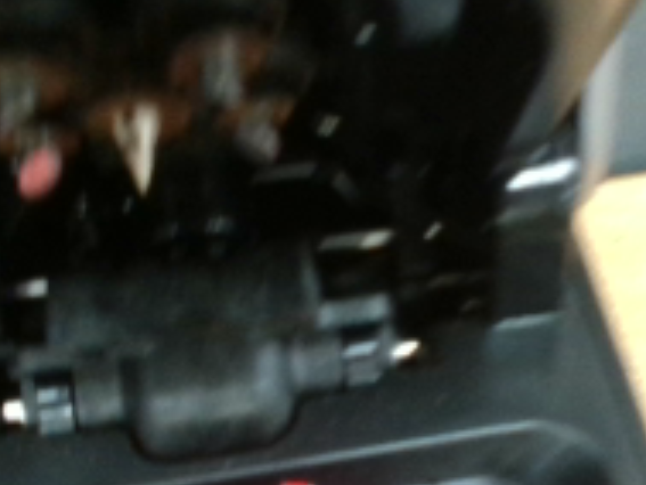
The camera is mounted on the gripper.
(1) Determine whether the surface at 87,138 is positioned farther from the camera than the surface at 367,346.
Solution: No
(2) Estimate the distance between the camera and the surface at 528,346. (in mm) No need to be exact. Reply in plain English.
Solution: Roughly 152 mm from the viewpoint.
(3) Taking depth into account, what's the distance between the surface at 528,346 and the surface at 367,346 in mm? No need to be exact. Reply in plain English.
Solution: I get 24 mm.
(4) Calculate the distance from the surface at 111,114 to the surface at 295,244. (in mm) No need to be exact. Reply in plain English.
Solution: ~32 mm
